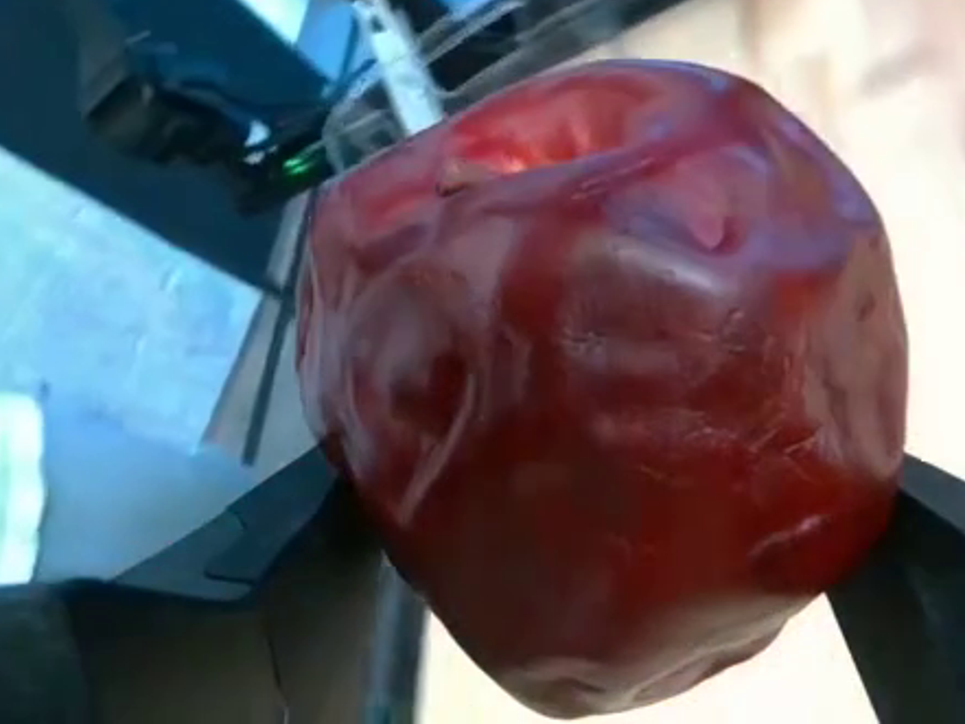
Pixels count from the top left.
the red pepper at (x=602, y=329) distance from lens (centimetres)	6.5
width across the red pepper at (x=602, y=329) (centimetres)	6.4
